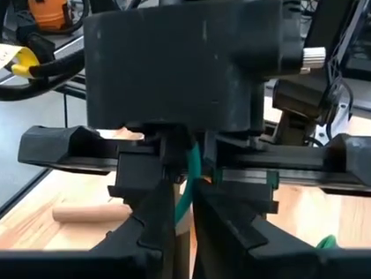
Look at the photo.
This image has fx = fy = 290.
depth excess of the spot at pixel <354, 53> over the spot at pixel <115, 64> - 230 centimetres
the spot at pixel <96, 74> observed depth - 8 centimetres
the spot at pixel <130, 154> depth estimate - 13 centimetres
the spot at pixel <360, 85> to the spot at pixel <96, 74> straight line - 264 centimetres
